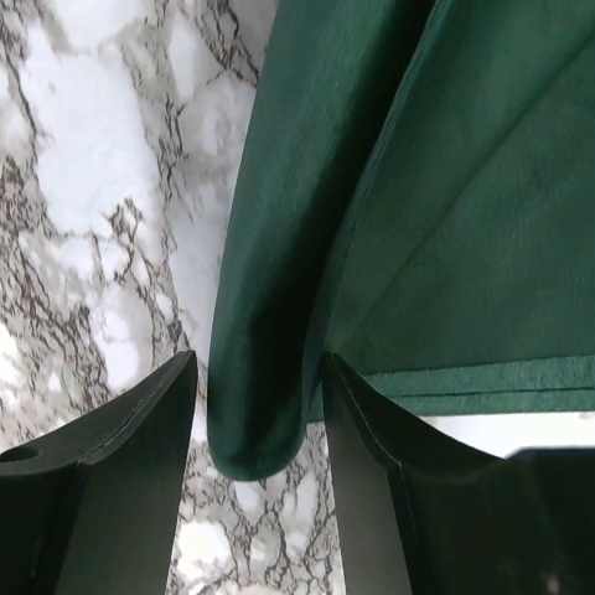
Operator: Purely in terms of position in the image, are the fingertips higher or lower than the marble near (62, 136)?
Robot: The fingertips are lower in the image.
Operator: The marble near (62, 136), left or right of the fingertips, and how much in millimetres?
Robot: Laterally, the marble near (62, 136) lies away from the gripper tips by 65 mm left.
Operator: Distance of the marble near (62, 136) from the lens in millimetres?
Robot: From where the picture was taken, the marble near (62, 136) is about 158 mm away.
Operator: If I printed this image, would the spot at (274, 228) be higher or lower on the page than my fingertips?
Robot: The spot at (274, 228) is higher in the image.
